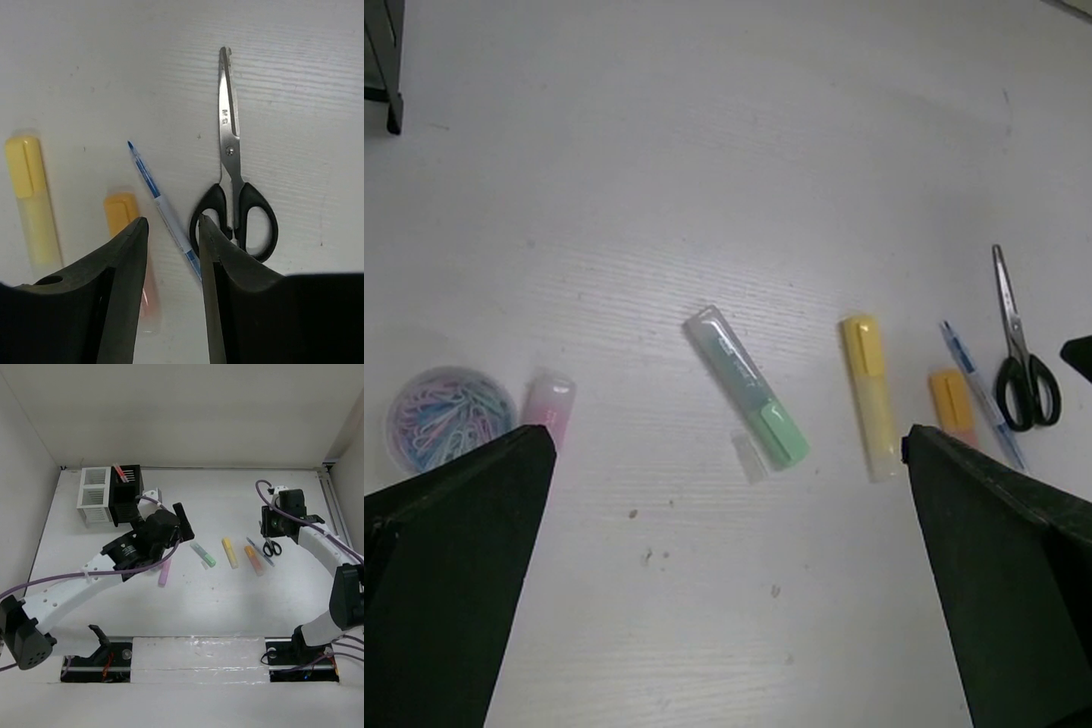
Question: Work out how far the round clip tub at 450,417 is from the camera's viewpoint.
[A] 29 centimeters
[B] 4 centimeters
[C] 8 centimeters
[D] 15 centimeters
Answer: A

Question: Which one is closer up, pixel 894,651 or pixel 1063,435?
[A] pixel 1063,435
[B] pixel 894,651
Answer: B

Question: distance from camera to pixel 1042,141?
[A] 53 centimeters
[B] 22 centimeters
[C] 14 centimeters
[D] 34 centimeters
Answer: A

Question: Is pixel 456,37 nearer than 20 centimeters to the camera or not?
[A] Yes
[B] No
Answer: B

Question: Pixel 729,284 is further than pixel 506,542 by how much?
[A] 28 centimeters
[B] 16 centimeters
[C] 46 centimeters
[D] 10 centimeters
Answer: A

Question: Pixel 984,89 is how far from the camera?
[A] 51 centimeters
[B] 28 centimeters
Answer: A

